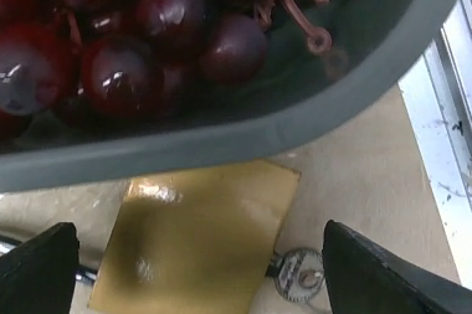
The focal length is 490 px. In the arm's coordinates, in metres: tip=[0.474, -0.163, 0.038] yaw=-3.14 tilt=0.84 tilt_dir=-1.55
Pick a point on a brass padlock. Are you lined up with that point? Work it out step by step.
Brass padlock: at (191, 255)
Where the gripper would land if lowered vertically: (199, 230)
Gap right in the image ≈ -0.003 m
Gap up in the image ≈ -0.008 m
Image right, in the arm's axes = (cos(yaw), sin(yaw)) = (cos(-3.14), sin(-3.14)) = (-1.000, -0.002)
Image up, in the arm's axes = (-sin(yaw), cos(yaw)) = (0.002, -1.000)
Move = gap right · image right + gap up · image up = -0.003 · (-1.000, -0.002) + (-0.008) · (0.002, -1.000) = (0.003, 0.008) m
New position = tip + move = (0.474, -0.163) + (0.003, 0.008) = (0.477, -0.155) m
Distance to move = √(0.003² + 0.008²) = 0.009 m
Lined up (within 0.02 m)? 0.009 < 0.02, so yes
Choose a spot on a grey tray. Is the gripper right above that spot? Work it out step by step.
Grey tray: at (169, 137)
Where the gripper would land if lowered vertically: (199, 230)
Gap right in the image ≈ -0.005 m
Gap up in the image ≈ 0.027 m
Image right, in the arm's axes = (cos(yaw), sin(yaw)) = (cos(-3.14), sin(-3.14)) = (-1.000, -0.002)
Image up, in the arm's axes = (-sin(yaw), cos(yaw)) = (0.002, -1.000)
Move = gap right · image right + gap up · image up = -0.005 · (-1.000, -0.002) + 0.027 · (0.002, -1.000) = (0.005, -0.027) m
New position = tip + move = (0.474, -0.163) + (0.005, -0.027) = (0.479, -0.190) m
Distance to move = √(0.005² + (-0.027)²) = 0.027 m
Lined up (within 0.02 m)? 0.027 ≥ 0.02, so no
